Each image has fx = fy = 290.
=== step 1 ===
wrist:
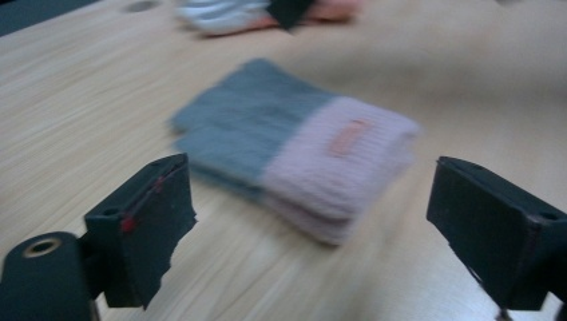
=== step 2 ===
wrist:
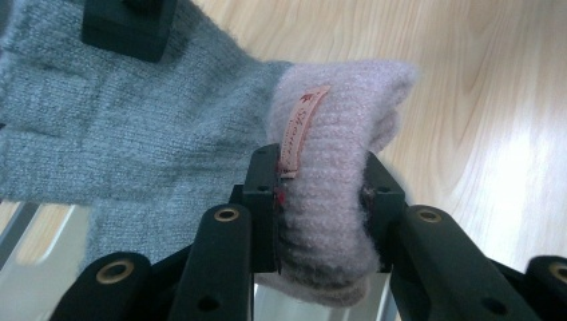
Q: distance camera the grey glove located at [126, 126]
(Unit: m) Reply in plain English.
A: The z-distance from the camera to the grey glove located at [126, 126] is 0.113m.
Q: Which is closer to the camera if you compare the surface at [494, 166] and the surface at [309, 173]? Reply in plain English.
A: Checking the surface at [494, 166] against the surface at [309, 173], the one with less depth is the surface at [309, 173].
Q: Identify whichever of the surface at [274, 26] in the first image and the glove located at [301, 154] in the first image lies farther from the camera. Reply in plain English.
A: In terms of distance to the camera, between the surface at [274, 26] in the first image and the glove located at [301, 154] in the first image the larger belongs to the surface at [274, 26] in the first image.
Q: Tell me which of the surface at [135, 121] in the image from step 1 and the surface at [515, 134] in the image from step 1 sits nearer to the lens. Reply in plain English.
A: Depth-wise, of the surface at [135, 121] in the image from step 1 and the surface at [515, 134] in the image from step 1, the nearer is the surface at [515, 134] in the image from step 1.
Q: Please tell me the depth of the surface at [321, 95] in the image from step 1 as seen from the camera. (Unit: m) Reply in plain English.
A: The surface at [321, 95] in the image from step 1 is at a depth of 0.213m.
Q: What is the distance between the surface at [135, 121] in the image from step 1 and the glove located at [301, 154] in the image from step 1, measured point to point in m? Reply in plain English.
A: Measured in 3D, the distance from the surface at [135, 121] in the image from step 1 to the glove located at [301, 154] in the image from step 1 is 0.149m.
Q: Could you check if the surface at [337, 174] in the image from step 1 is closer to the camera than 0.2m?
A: yes
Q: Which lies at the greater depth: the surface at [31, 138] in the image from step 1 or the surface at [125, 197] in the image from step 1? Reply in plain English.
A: Of the two, the surface at [31, 138] in the image from step 1 and the surface at [125, 197] in the image from step 1, the farther is the surface at [31, 138] in the image from step 1.
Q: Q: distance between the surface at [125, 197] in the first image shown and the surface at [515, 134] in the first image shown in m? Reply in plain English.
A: The segment joining the surface at [125, 197] in the first image shown and the surface at [515, 134] in the first image shown has a length of 0.233m.
